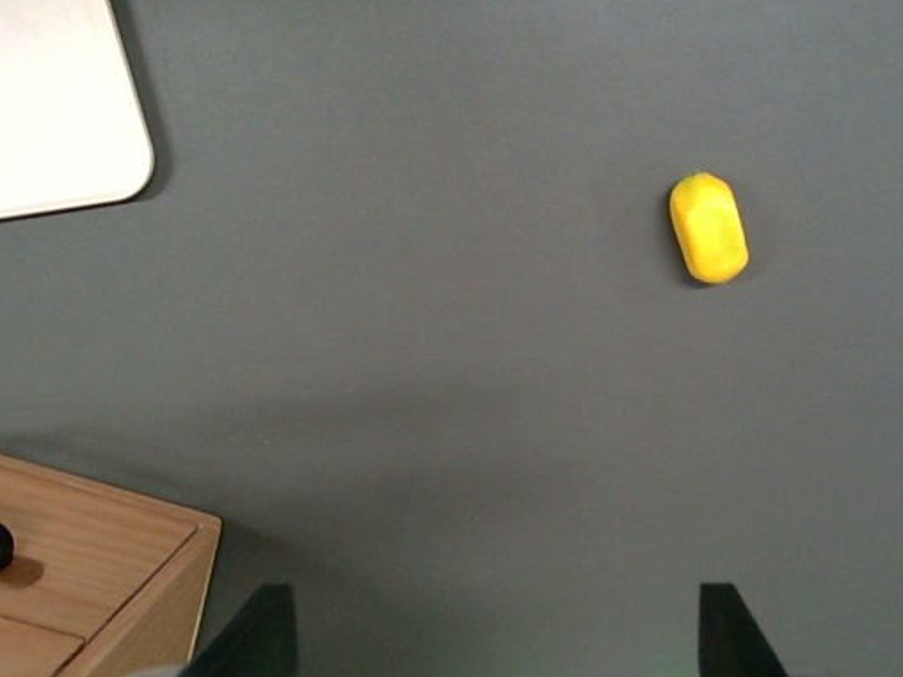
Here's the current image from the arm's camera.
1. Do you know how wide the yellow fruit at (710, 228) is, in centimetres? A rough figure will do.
About 5 cm.
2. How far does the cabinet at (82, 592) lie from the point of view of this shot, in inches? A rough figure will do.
About 18 in from the camera.
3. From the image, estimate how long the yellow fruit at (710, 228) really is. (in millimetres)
around 81 mm
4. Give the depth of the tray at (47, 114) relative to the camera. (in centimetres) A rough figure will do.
Around 50 cm.
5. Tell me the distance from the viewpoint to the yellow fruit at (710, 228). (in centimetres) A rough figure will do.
I'd estimate 48 cm.
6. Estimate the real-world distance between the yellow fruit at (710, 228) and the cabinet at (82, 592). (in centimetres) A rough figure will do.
Roughly 50 cm.
